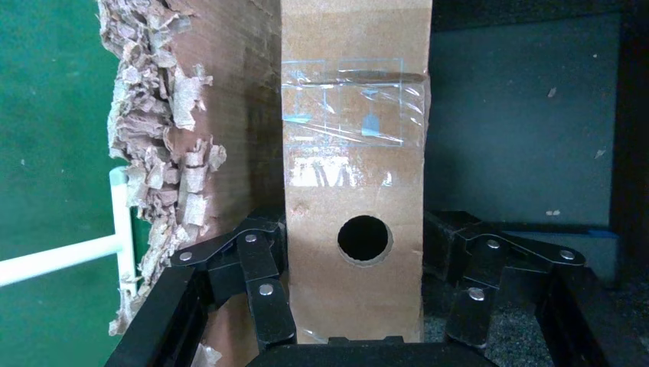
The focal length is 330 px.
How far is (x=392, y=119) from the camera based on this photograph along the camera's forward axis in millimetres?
125

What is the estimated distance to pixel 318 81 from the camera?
127 millimetres

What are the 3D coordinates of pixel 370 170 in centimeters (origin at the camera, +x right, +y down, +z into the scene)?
(1.8, -0.6, 12.9)

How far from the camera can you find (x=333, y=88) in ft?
0.415

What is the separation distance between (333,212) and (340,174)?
0.050ft

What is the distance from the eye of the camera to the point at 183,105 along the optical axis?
0.406 feet

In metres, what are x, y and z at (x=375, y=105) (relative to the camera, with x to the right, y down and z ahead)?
(0.019, -0.031, 0.126)

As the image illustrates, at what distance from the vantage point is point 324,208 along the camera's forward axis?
132 millimetres

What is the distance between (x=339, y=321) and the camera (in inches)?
5.34

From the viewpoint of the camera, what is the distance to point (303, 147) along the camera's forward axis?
0.131 meters

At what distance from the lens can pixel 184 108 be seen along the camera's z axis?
0.407 ft

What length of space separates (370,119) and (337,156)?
19mm

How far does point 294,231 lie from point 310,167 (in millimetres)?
27

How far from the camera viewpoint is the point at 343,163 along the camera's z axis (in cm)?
13.0

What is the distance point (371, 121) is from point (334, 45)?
0.104 ft

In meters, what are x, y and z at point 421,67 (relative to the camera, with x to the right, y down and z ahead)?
(0.035, -0.044, 0.121)
